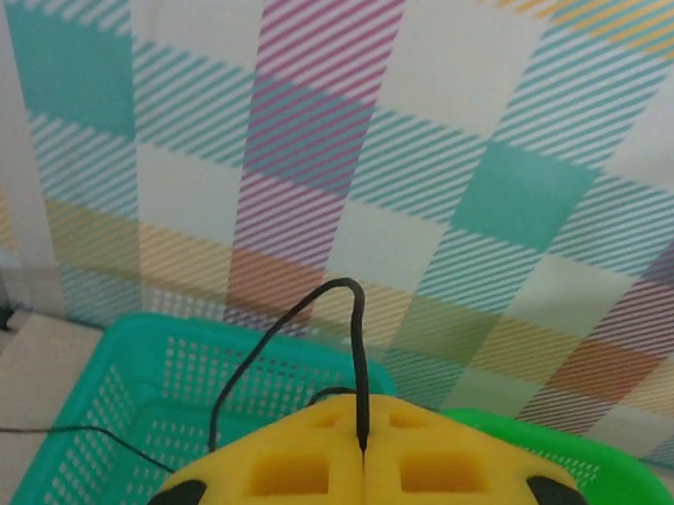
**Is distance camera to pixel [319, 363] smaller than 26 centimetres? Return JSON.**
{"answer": false}

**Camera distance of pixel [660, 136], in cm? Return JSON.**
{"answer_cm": 34.3}

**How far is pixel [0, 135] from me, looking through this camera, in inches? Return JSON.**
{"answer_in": 16.9}

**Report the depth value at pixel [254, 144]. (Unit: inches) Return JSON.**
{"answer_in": 15.7}

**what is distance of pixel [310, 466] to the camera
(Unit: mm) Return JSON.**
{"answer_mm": 73}

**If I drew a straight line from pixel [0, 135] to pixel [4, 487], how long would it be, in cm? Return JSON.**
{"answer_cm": 29.7}

